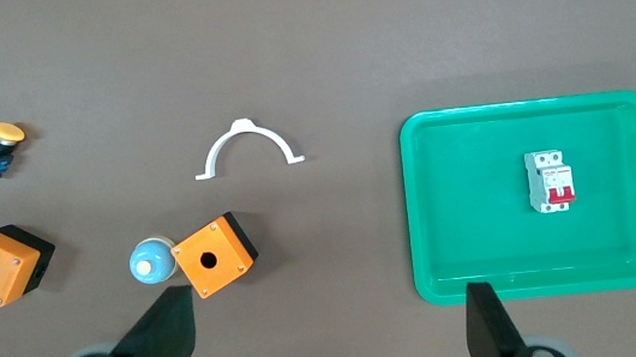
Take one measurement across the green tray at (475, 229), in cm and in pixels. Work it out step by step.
Physical span ≈ 26.3 cm
Opposite edges: (523, 100), (542, 295)
Span in the image = √((542 - 523)² + (295 - 100)²) = 196 px
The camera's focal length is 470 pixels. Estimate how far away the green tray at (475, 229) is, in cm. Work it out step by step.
Depth = focal length · physical span / span in the image = 470 · 26.3 / 196 = 63.1 cm
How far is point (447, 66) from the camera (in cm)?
64.1
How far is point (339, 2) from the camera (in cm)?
64.3
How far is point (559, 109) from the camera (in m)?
0.622
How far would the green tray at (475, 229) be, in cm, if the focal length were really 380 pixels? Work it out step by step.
Depth = focal length · physical span / span in the image = 380 · 26.3 / 196 = 51.0 cm
